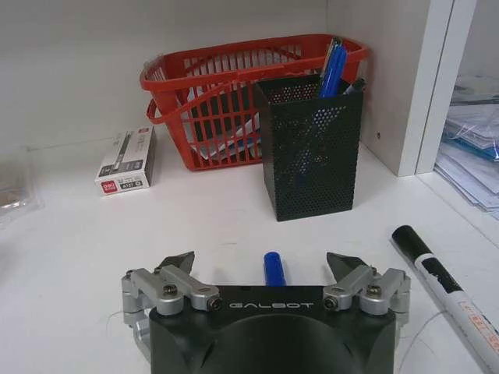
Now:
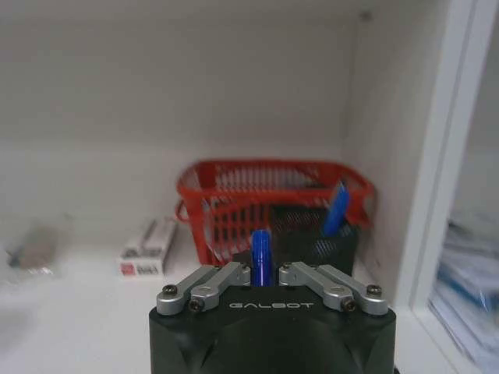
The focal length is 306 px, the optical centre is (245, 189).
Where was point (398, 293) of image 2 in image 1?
[403, 159]
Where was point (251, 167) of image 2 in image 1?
[224, 54]
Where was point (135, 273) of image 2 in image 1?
[118, 190]
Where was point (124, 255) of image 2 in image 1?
[103, 174]
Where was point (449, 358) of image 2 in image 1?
[459, 211]
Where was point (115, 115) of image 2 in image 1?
[44, 10]
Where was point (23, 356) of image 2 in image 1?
[18, 286]
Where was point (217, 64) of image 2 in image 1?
out of view
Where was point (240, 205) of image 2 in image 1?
[220, 90]
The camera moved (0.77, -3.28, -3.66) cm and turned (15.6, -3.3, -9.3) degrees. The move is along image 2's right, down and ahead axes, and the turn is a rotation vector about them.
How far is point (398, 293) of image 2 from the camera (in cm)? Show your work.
In image 1: (403, 159)
Lens distortion: small
Corrected for the turn = (403, 159) rotated by (-15.6, 3.3, 9.3) degrees = (426, 272)
Disparity in x = 426 - 398 = 28 px
Pixels from centre = 426 - 245 = 181 px
Depth = (focal length × move right - pixels from centre × move ahead) / disparity = (306 × 0.77 - 181 × (-3.66)) / 28 = (235.62 - (-662.46)) / 28 = 898.08 / 28 = 32.1 cm
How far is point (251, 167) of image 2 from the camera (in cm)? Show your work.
In image 1: (224, 54)
Lens distortion: small
Corrected for the turn = (224, 54) rotated by (-15.6, 3.3, 9.3) degrees = (257, 145)
Disparity in y = 145 - 167 = -22 px
Pixels from centre = 145 - 189 = -44 px
Depth = (focal length × move down - pixels from centre × move ahead) / disparity = (306 × (-3.28) - (-44) × (-3.66)) / (-22) = (-1003.68 - 161.04) / (-22) = -1164.72 / (-22) = 52.9 cm
